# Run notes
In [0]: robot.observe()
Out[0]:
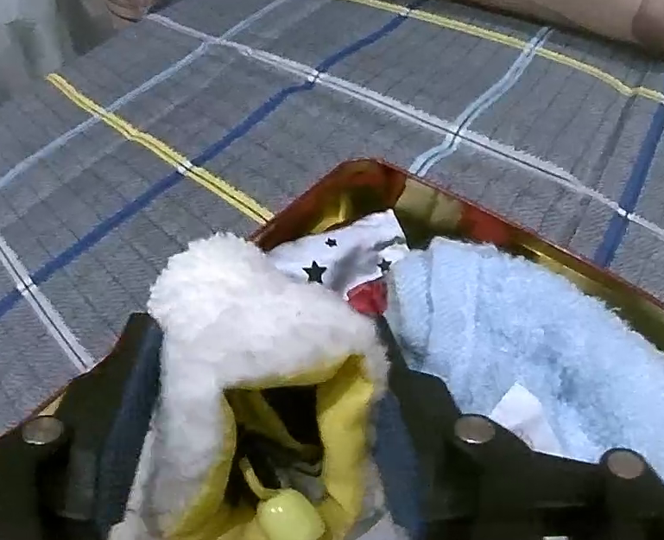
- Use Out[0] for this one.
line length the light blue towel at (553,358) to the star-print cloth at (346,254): 3.6 in
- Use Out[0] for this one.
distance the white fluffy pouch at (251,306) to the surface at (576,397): 3.5 in
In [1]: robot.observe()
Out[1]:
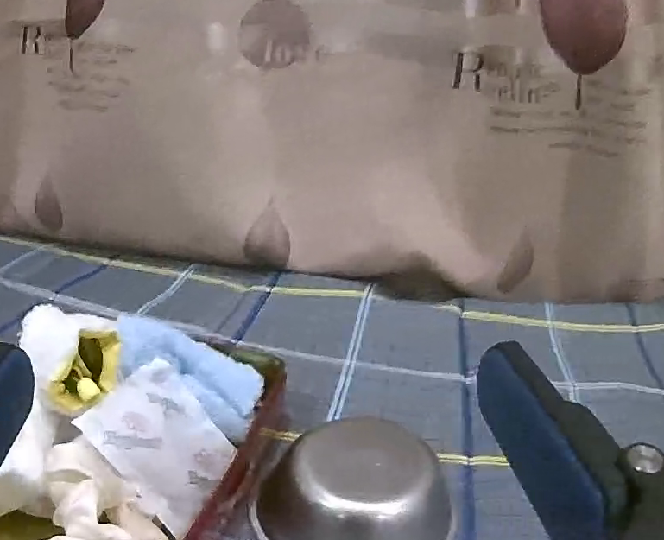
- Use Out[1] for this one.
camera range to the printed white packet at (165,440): 10.9 in
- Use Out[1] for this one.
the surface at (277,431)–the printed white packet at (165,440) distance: 4.1 in
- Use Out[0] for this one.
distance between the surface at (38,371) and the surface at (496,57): 12.7 in
